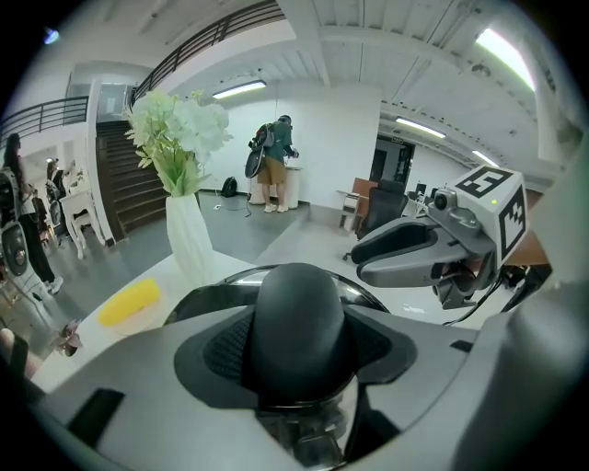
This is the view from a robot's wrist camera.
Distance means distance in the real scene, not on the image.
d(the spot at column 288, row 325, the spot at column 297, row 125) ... 3.11 metres
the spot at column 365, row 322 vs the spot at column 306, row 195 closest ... the spot at column 365, row 322
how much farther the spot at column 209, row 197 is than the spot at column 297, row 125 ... 0.72 metres
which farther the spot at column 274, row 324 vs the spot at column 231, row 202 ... the spot at column 231, row 202
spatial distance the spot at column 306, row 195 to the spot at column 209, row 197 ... 2.33 metres
